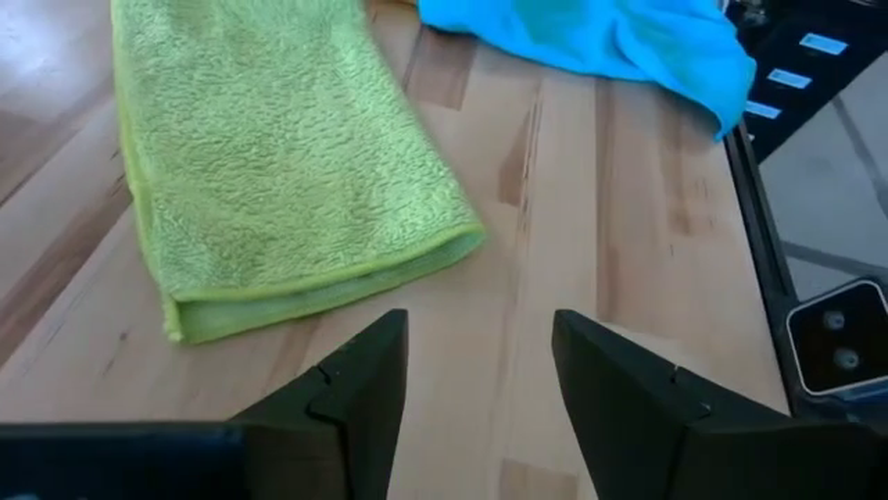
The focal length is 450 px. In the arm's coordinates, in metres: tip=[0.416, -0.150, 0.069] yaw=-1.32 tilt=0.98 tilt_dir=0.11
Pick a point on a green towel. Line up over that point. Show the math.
Green towel: pixel (303, 209)
Spot straight below the gripper: (436, 417)
Error right in the picture ≈ -0.064 m
Error up in the picture ≈ 0.091 m
Picture right, in the arm's axes = (cos(yaw), sin(yaw)) = (cos(-1.32), sin(-1.32)) = (0.248, -0.969)
Picture up, in the arm's axes = (-sin(yaw), cos(yaw)) = (0.969, 0.248)
Move = error right × picture right + error up × picture up = -0.064 × (0.248, -0.969) + 0.091 × (0.969, 0.248) = (0.072, 0.085) m
Goal = tip + move = (0.416, -0.150) + (0.072, 0.085) = (0.488, -0.065) m
Length of the move = √(0.072² + 0.085²) = 0.111 m
Lined up before moving (within 0.02 m)? 0.111 ≥ 0.02, so no
